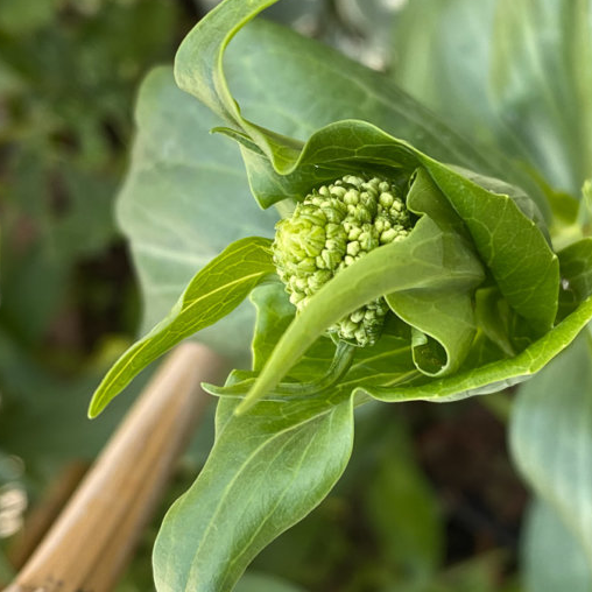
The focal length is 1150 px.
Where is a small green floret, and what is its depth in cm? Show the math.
Position in the image: (339, 245)
Endpoints: (329, 330), (357, 177)
Size in pixels = √((357 − 329)² + (330 − 177)²) = 156 px
Physical size ≈ 2.8 cm
Distance from the camera = focal length × physical size ÷ size in pixels = 1150 × 2.8 ÷ 156 = 20.6 cm
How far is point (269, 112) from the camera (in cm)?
26.7
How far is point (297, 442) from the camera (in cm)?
21.9
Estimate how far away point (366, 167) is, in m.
0.22
